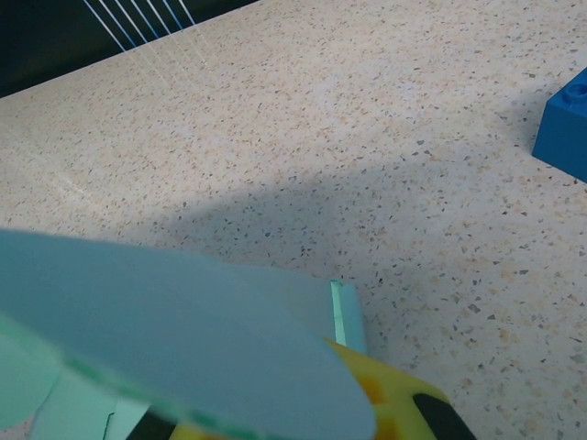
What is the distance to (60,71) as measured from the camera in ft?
1.687

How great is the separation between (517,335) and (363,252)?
0.262 ft

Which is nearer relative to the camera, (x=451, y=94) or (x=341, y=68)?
(x=451, y=94)

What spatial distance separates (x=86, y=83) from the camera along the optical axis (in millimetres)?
448

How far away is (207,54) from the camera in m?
0.375

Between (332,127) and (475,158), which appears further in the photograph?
(332,127)

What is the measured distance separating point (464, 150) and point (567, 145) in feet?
0.164

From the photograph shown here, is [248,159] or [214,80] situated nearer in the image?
[248,159]

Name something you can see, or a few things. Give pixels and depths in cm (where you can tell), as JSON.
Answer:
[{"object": "paper box", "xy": [174, 321]}, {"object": "cube", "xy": [566, 128], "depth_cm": 16.1}]

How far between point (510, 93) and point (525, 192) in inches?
2.86

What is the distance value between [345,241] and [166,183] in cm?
16.2

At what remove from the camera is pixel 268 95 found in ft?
0.985

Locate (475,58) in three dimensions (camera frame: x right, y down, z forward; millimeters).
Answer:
(122, -112, 240)

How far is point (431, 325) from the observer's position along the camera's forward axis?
6.53 inches

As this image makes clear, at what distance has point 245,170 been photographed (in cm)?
26.3

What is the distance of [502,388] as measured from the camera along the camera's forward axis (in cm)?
14.4

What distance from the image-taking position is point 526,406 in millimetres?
139

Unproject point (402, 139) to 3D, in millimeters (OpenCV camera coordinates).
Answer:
(68, -53, 227)
